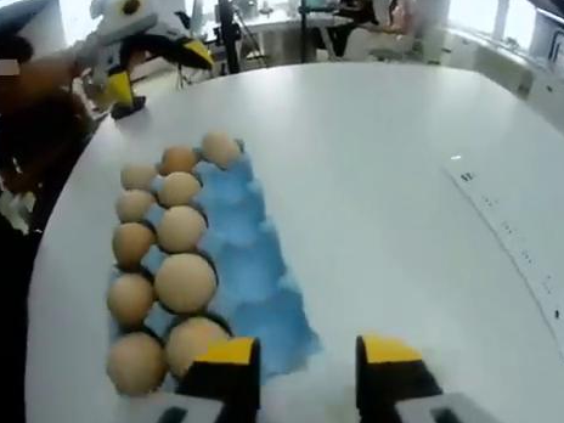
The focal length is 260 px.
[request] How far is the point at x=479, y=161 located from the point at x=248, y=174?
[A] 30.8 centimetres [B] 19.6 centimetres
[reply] [A] 30.8 centimetres
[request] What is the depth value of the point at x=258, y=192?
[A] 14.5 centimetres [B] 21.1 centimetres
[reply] [B] 21.1 centimetres
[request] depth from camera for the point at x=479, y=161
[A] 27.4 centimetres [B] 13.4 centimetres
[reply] [A] 27.4 centimetres
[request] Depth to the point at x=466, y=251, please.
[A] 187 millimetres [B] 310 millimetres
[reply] [A] 187 millimetres
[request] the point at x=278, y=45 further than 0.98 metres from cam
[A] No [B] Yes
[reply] [B] Yes
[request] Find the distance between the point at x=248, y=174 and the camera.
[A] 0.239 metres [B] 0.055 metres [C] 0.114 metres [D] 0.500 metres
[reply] [A] 0.239 metres
